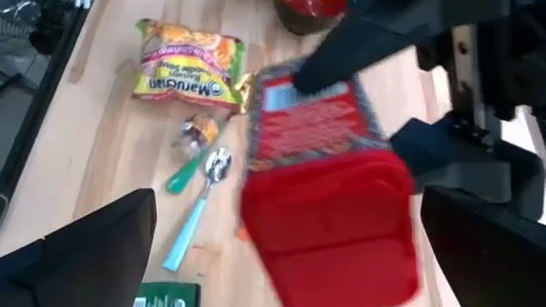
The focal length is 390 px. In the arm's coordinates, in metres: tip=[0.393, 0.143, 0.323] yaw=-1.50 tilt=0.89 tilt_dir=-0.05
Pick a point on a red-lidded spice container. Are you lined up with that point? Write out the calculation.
Red-lidded spice container: pixel (328, 187)
Spot straight below the gripper: (300, 209)
Error right in the picture ≈ 0.004 m
Error up in the picture ≈ 0.001 m
Picture right, in the arm's axes = (cos(yaw), sin(yaw)) = (cos(-1.50), sin(-1.50)) = (0.071, -0.997)
Picture up, in the arm's axes = (-sin(yaw), cos(yaw)) = (0.997, 0.071)
Move = error right * picture right + error up * picture up = 0.004 * (0.071, -0.997) + 0.001 * (0.997, 0.071) = (0.001, -0.004) m
New position = tip + move = (0.393, 0.143) + (0.001, -0.004) = (0.394, 0.139) m
Length of the move = sqrt(0.001^2 + (-0.004)^2) = 0.004 m
Lined up (within 0.02 m)? 0.004 < 0.02, so yes
